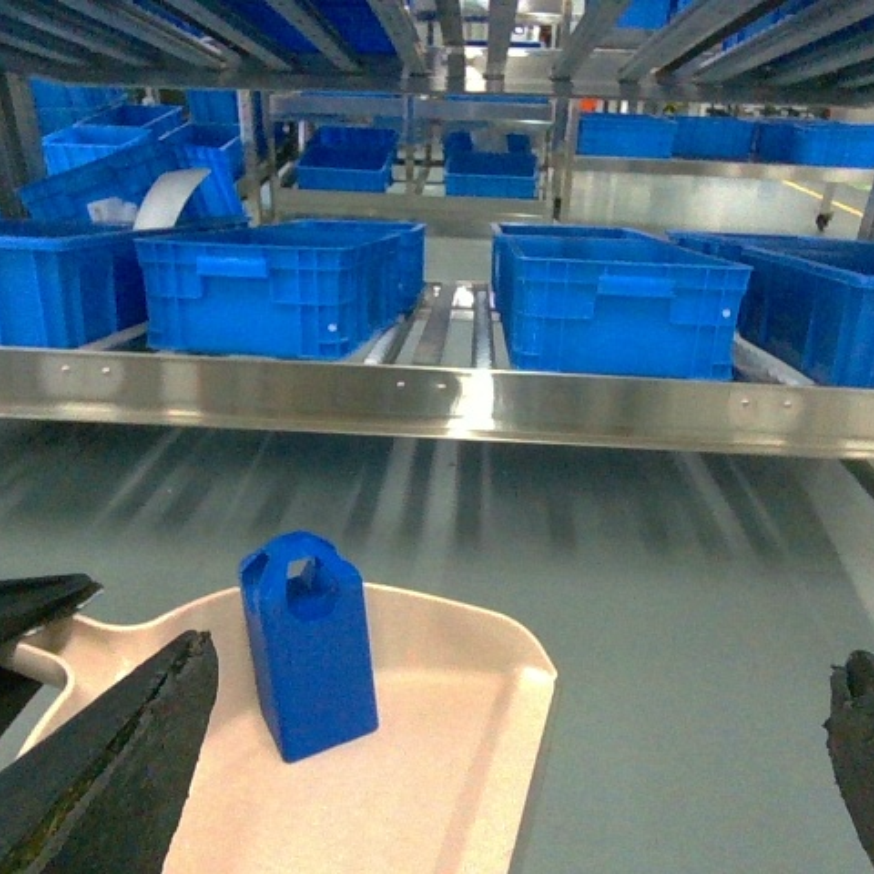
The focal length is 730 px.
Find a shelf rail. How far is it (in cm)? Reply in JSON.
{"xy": [430, 406], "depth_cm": 99.6}
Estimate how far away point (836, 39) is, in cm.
118.2
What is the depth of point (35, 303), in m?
0.99
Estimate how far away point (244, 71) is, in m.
1.67
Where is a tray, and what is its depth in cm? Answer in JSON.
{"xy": [448, 731], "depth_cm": 32.1}
